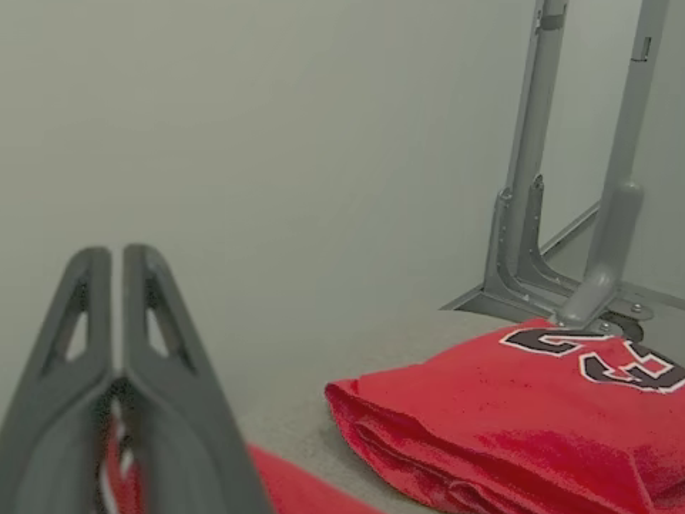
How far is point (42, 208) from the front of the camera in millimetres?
534

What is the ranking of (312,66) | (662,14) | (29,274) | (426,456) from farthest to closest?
(662,14) → (312,66) → (29,274) → (426,456)

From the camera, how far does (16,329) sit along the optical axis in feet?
1.81

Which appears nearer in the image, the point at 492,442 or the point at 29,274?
the point at 492,442

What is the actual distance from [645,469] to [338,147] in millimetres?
523

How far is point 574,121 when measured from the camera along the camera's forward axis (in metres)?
1.29

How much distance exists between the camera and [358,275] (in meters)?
0.98

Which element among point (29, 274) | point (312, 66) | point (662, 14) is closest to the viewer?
point (29, 274)

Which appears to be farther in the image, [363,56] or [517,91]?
[517,91]

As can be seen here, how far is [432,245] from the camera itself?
3.697 ft

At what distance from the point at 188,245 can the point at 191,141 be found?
0.355 ft

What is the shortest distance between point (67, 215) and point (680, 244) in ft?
3.21

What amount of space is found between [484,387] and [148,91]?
353 millimetres

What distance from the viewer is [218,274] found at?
0.75 m

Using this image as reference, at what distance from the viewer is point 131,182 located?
1.978 ft

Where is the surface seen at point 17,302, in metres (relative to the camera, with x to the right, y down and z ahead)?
(-0.267, 0.041, 0.545)

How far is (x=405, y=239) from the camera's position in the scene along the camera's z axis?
1.06 m

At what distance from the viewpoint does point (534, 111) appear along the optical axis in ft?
4.02

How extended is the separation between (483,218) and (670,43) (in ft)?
1.17

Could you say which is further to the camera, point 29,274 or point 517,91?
point 517,91

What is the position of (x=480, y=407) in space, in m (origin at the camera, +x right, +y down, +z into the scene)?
(0.075, 0.085, 0.438)

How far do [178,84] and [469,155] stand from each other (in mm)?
605

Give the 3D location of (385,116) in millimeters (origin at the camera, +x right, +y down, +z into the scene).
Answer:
(51, -174, 905)
